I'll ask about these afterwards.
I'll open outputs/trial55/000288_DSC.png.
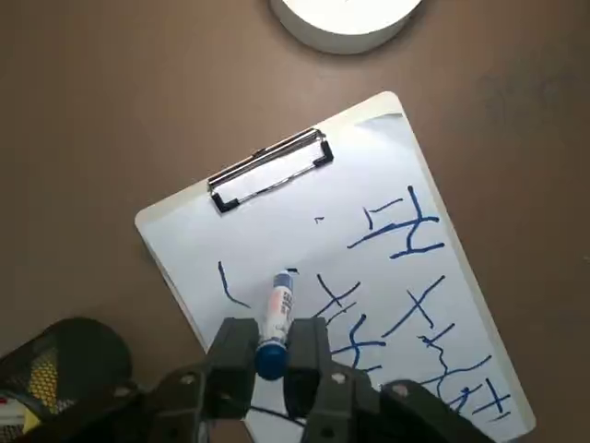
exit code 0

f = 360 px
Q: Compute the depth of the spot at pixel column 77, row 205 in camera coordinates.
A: Approx. 272 mm.
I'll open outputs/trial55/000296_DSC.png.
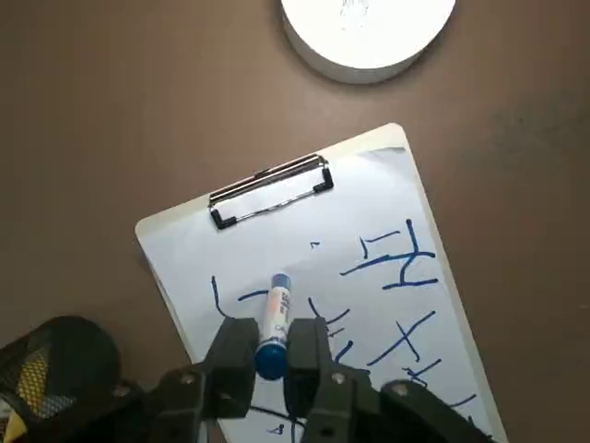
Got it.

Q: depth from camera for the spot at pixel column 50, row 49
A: Approx. 267 mm.
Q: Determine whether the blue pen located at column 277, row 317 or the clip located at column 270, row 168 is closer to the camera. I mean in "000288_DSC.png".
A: The blue pen.
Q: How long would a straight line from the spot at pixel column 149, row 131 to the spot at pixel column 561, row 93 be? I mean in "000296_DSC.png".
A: Approx. 312 mm.
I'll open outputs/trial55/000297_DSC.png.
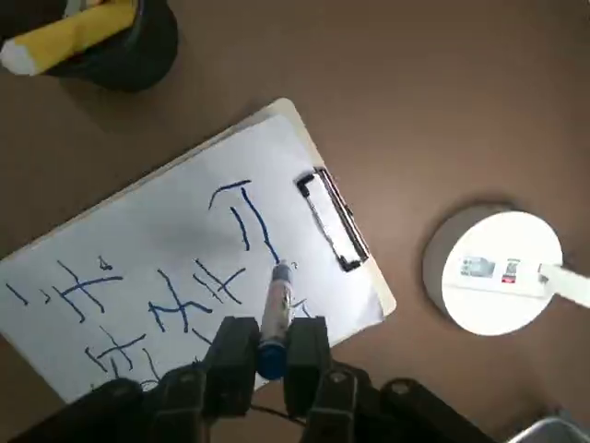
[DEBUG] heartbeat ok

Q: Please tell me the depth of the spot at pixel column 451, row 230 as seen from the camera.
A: Approx. 316 mm.
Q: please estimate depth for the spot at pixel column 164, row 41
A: Approx. 239 mm.
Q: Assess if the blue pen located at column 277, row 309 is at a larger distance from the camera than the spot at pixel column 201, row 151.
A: No.
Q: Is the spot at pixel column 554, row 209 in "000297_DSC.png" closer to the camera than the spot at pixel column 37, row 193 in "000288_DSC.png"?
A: No.
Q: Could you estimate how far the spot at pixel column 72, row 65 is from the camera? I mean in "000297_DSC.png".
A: Approx. 189 mm.
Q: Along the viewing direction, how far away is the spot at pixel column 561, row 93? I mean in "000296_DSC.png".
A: Approx. 264 mm.
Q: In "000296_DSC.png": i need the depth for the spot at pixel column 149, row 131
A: Approx. 273 mm.
